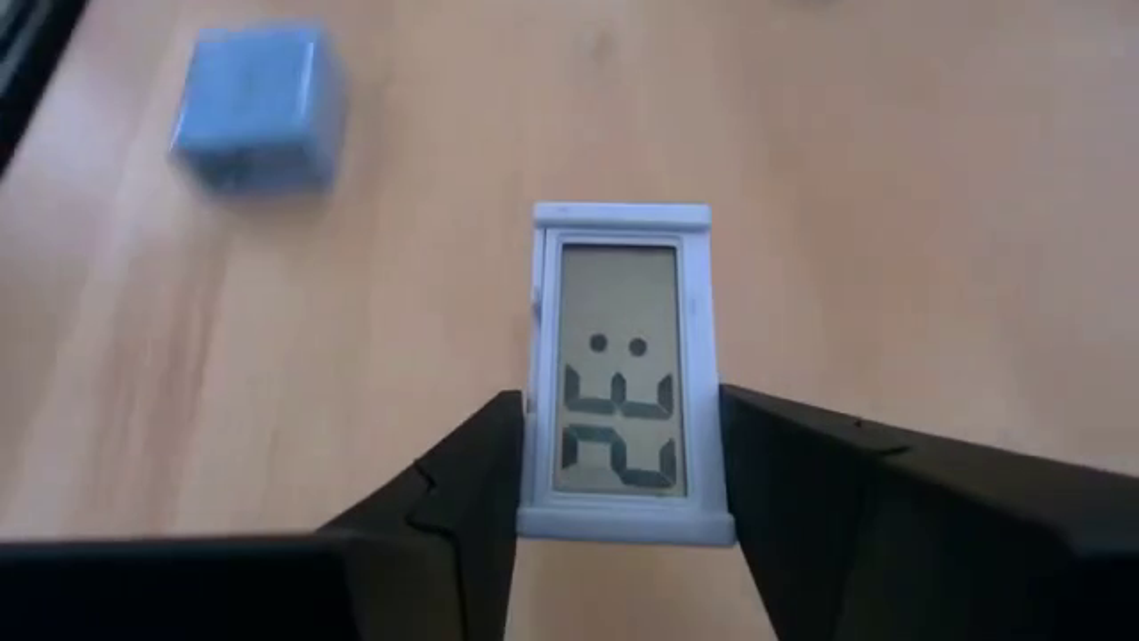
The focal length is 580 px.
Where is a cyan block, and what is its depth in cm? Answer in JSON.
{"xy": [258, 130], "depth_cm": 18.2}
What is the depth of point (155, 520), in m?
0.15
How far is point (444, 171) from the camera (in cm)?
20.5
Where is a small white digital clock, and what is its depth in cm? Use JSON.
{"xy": [623, 460], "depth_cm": 9.5}
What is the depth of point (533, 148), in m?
0.21
